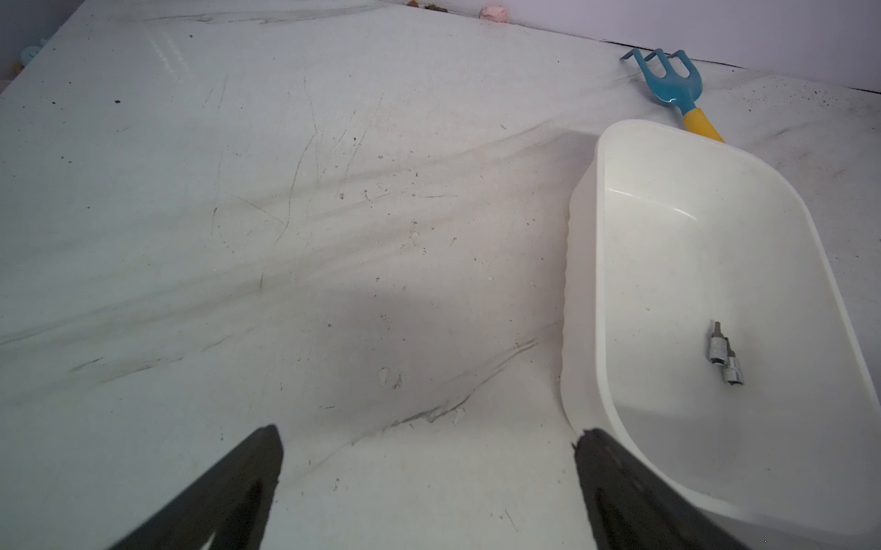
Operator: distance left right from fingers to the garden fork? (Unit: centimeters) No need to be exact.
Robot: 28 to the right
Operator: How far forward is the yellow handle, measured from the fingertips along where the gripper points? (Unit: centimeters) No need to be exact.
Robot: 30
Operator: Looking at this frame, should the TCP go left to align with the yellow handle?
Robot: no
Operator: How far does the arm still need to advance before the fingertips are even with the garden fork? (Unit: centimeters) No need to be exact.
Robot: 34
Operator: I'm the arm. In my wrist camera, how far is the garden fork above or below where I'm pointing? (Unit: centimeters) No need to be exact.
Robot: 10 up
